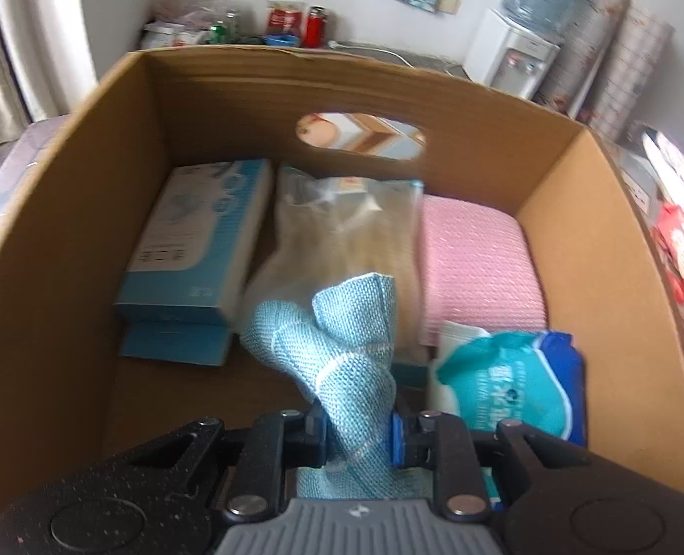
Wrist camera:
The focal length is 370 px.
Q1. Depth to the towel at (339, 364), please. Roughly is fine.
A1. 13 centimetres

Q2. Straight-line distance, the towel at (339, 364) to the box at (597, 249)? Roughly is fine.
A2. 17 centimetres

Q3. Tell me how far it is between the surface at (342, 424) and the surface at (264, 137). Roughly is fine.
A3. 19 centimetres

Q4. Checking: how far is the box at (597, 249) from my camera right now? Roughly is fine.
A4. 18 centimetres

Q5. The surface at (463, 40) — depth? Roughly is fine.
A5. 139 centimetres

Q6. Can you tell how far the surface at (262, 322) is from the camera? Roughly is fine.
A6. 16 centimetres

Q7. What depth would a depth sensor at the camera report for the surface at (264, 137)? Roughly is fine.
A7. 23 centimetres

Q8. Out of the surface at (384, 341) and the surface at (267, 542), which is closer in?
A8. the surface at (267, 542)

